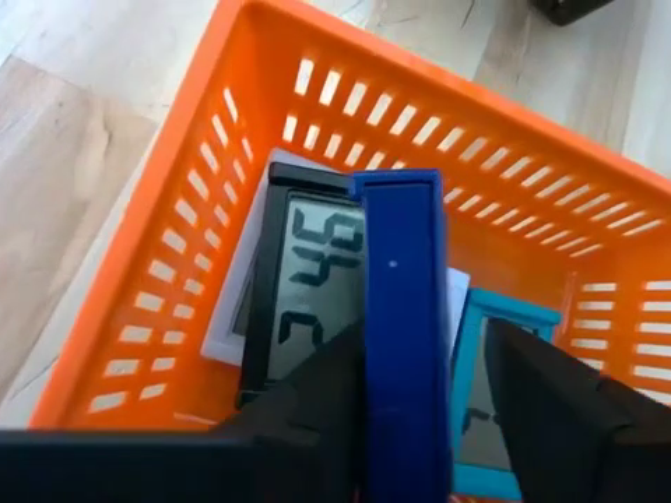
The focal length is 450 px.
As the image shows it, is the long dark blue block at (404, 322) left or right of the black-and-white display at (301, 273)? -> right
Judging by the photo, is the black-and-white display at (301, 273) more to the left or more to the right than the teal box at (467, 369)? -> left
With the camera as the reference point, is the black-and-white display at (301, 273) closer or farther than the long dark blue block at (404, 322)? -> farther
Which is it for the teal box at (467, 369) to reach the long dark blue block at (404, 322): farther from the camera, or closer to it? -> closer
